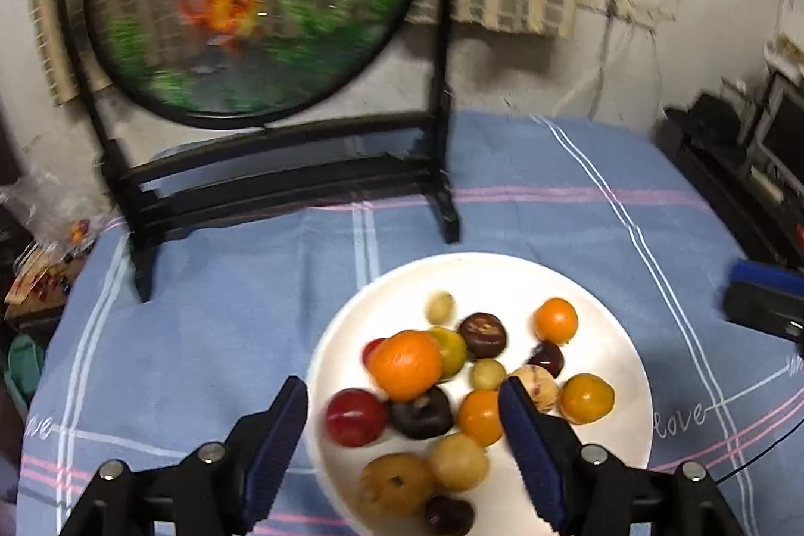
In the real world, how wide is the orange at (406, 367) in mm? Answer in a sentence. The width across the orange at (406, 367) works out to 44mm.
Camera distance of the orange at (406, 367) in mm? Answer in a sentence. From the viewpoint of this photo, the orange at (406, 367) is 214mm away.
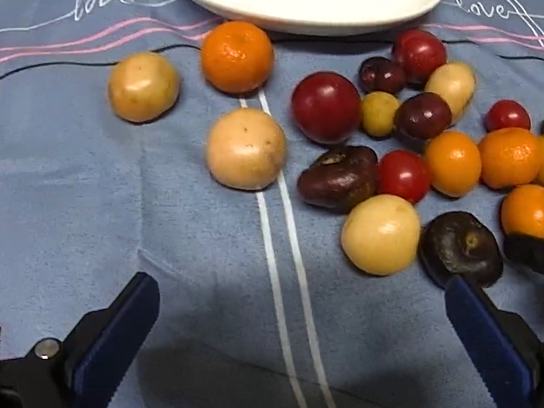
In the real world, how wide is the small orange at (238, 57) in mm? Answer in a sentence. The width across the small orange at (238, 57) works out to 45mm.
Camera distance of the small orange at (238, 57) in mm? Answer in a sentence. From the viewpoint of this photo, the small orange at (238, 57) is 197mm away.
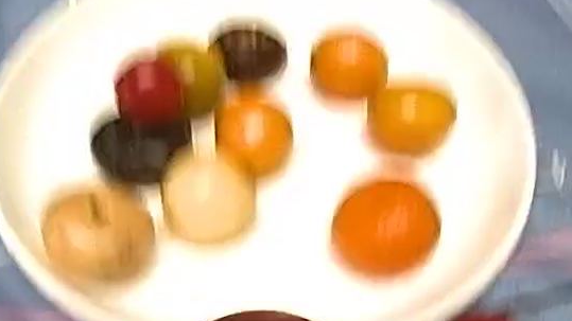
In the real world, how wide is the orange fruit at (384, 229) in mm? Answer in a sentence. The width across the orange fruit at (384, 229) works out to 43mm.
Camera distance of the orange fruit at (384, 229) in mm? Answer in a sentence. From the viewpoint of this photo, the orange fruit at (384, 229) is 249mm away.
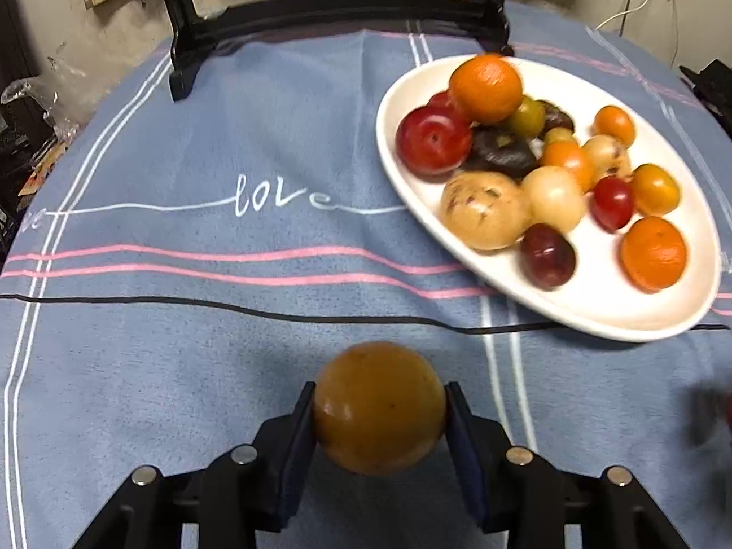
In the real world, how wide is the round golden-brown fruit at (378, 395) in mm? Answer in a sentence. The width across the round golden-brown fruit at (378, 395) works out to 42mm.
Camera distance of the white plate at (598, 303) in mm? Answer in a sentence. From the viewpoint of this photo, the white plate at (598, 303) is 162mm away.
